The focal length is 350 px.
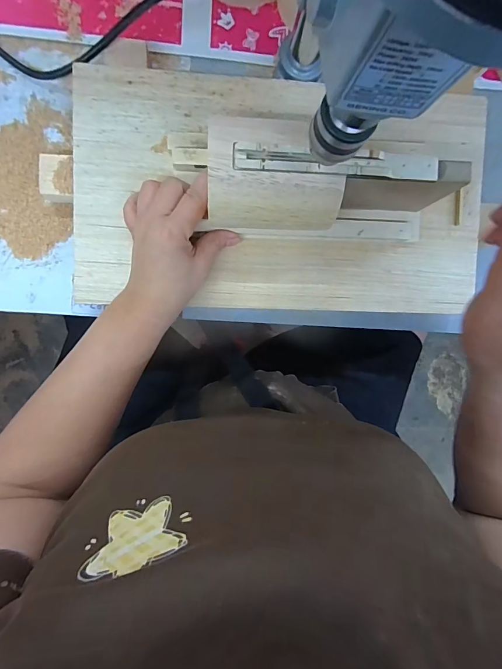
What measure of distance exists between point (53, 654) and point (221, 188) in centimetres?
25.5

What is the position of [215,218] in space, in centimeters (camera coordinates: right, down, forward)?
(-2.7, -8.9, 27.1)

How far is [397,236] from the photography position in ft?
1.088

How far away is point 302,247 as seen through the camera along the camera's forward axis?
13.19 inches

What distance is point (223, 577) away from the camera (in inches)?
5.74

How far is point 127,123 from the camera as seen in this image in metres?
0.319

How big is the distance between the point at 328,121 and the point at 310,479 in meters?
0.200

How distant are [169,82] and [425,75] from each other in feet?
0.877

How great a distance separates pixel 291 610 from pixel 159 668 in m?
0.051

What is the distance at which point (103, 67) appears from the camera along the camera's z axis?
1.029 feet

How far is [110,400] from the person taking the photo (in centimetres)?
28.6

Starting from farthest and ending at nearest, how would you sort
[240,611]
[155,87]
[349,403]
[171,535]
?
[349,403]
[155,87]
[171,535]
[240,611]

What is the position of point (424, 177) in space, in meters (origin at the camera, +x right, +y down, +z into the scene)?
(0.127, -0.115, 0.260)

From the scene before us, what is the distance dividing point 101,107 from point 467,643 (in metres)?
0.432

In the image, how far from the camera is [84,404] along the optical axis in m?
0.276

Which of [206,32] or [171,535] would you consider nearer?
[171,535]

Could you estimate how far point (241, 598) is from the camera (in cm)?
14.1

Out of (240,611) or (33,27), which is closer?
(240,611)

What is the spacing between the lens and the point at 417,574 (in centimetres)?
16.6

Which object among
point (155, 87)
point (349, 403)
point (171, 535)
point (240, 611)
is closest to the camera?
point (240, 611)

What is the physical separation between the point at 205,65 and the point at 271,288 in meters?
0.234

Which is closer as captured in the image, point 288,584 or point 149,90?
point 288,584

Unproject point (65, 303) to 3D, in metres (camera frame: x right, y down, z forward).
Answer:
(-0.184, -0.031, 0.351)
